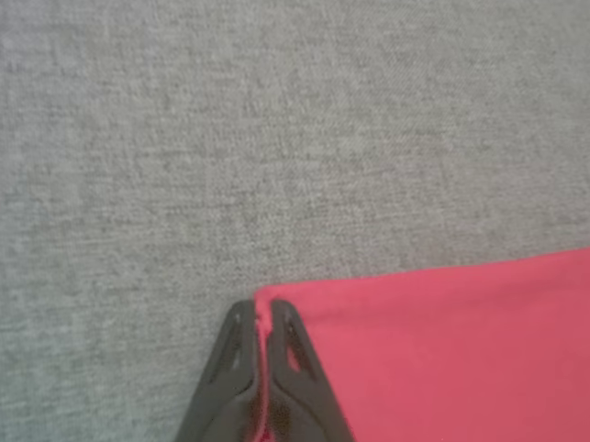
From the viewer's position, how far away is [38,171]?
86 millimetres

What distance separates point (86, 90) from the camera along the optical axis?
9.5cm

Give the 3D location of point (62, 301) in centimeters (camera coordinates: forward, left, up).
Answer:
(8.0, 4.4, -1.5)

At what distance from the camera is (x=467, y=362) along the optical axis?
0.108m

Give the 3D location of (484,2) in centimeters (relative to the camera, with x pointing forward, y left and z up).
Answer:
(15.3, -5.9, 6.8)

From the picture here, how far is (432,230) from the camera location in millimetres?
115

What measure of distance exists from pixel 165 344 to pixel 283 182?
0.146 ft

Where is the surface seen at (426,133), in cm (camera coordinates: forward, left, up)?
(12.4, -3.4, 2.3)

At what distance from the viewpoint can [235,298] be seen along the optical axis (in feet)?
0.302

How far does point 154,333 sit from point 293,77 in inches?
2.75

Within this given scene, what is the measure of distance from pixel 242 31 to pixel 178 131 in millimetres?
33

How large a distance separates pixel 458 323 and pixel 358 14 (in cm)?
8.6

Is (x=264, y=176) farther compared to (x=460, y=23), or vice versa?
(x=460, y=23)

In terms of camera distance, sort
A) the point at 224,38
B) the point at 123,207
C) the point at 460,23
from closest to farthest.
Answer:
the point at 123,207, the point at 224,38, the point at 460,23

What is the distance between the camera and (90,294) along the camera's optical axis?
3.23 inches

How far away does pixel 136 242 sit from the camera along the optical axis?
0.088 metres

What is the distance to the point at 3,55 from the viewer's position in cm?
9.1

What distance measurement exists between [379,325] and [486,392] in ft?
0.105

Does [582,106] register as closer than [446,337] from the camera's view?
No

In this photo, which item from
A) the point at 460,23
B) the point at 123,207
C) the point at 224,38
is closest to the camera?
the point at 123,207

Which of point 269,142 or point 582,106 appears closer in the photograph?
point 269,142

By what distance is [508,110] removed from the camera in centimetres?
13.9

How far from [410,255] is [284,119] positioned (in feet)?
0.146
